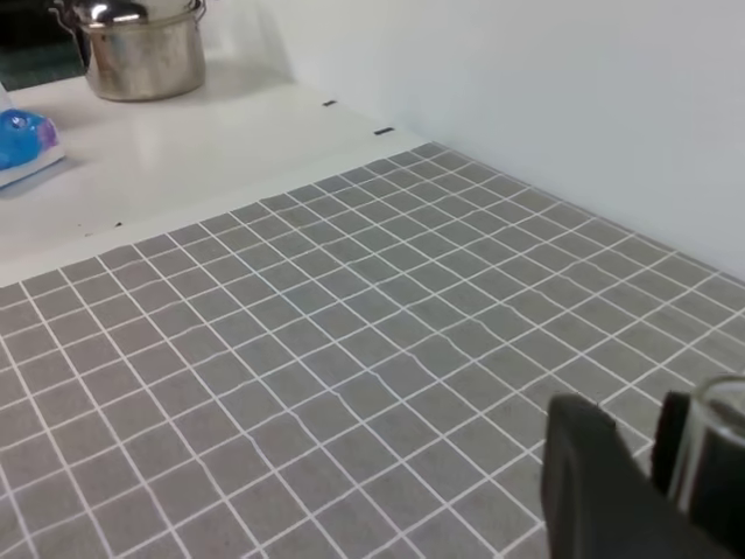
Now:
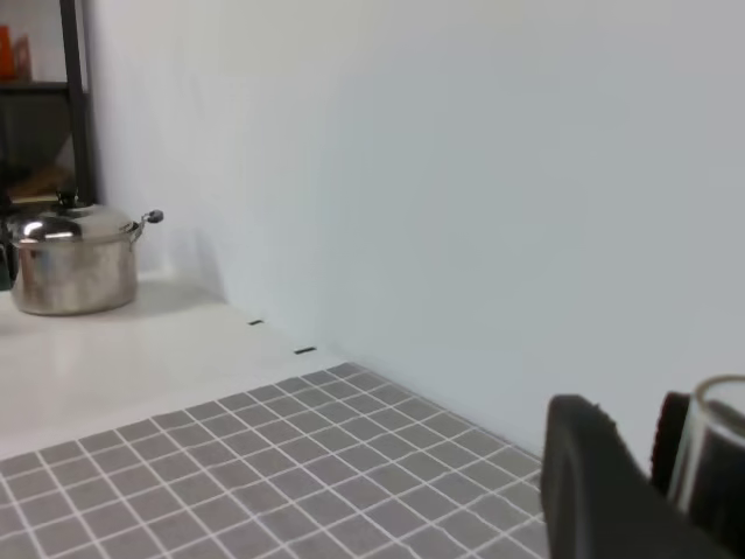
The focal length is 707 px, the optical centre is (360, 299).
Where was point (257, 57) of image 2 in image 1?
out of view
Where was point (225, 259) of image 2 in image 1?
[293, 36]
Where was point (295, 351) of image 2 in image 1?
[374, 132]
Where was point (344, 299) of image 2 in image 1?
[425, 77]
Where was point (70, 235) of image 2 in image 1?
[137, 17]
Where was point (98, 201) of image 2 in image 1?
out of view
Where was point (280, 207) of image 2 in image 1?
out of view
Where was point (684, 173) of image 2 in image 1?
out of view
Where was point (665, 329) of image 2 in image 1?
out of view
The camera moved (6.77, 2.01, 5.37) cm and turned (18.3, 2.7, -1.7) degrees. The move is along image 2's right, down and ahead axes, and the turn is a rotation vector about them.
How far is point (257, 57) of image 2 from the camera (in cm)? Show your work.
In image 1: out of view, so can't triangulate
Depth by eye ≈ 102.2 cm
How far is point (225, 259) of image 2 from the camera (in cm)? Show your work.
In image 1: (293, 36)
Lens distortion: small
With the camera's turn undone = (293, 36) rotated by (-18.3, -2.7, 1.7) degrees = (268, 270)
Disparity in x = 268 - 225 = 43 px
Pixels from centre = 268 - 360 = -92 px
Depth = (focal length × move right - pixels from centre × move ahead) / disparity = (707 × 6.77 - (-92) × 5.37) / 43 = (4786.39 - (-494.04)) / 43 = 5280.43 / 43 = 122.8 cm
